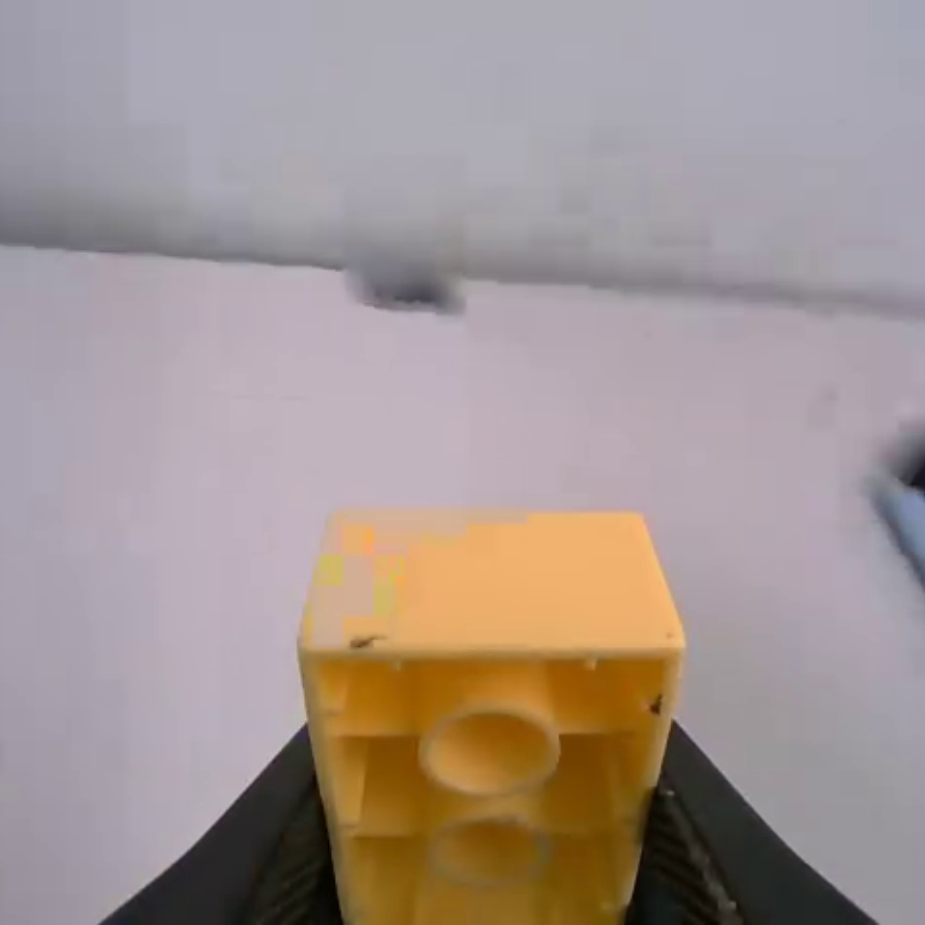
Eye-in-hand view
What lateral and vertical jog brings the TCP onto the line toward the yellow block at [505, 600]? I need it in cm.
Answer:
right: 0.2 and up: 3.1
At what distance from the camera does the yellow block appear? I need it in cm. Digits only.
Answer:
7.0
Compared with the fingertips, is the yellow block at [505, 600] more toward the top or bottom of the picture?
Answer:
top
